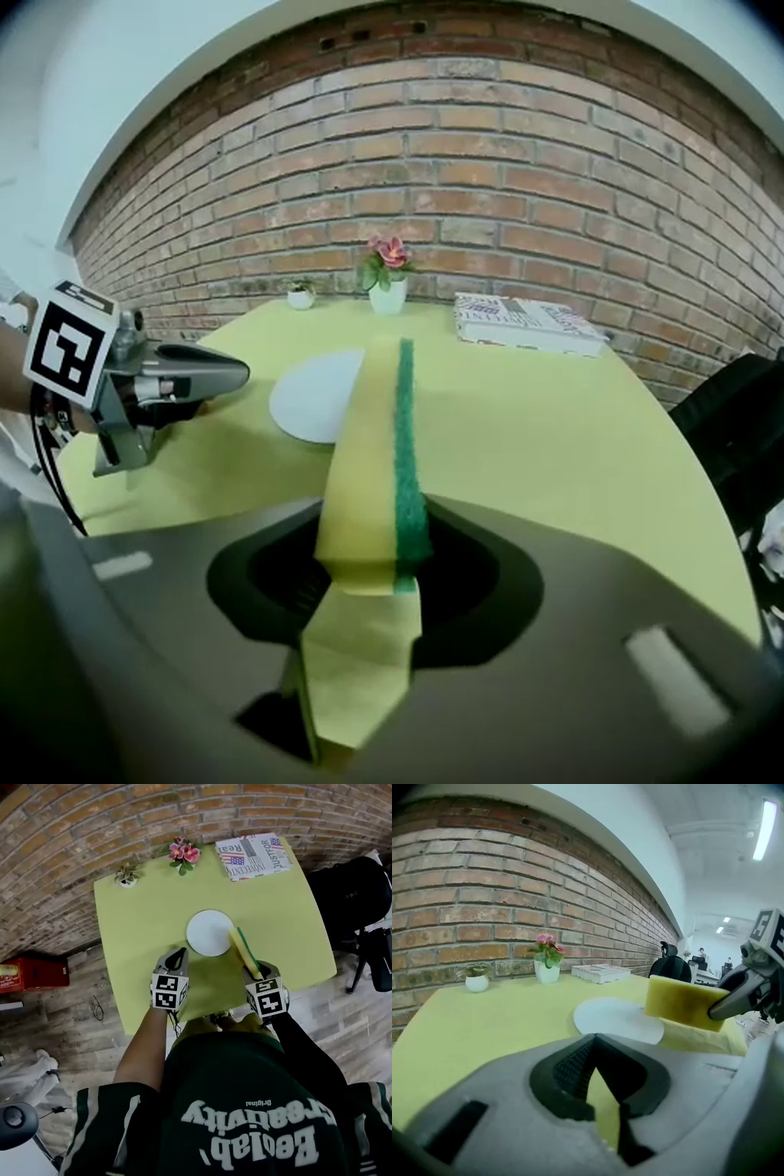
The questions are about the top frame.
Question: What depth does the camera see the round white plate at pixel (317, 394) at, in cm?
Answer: ~24.2 cm

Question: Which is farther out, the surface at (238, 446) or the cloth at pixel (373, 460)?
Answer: the surface at (238, 446)

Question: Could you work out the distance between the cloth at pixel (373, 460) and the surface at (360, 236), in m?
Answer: ~0.509 m

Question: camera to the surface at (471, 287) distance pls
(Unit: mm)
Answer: ~459 mm

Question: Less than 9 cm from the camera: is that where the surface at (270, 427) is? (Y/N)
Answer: N

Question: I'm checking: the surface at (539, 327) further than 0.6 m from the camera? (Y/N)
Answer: N

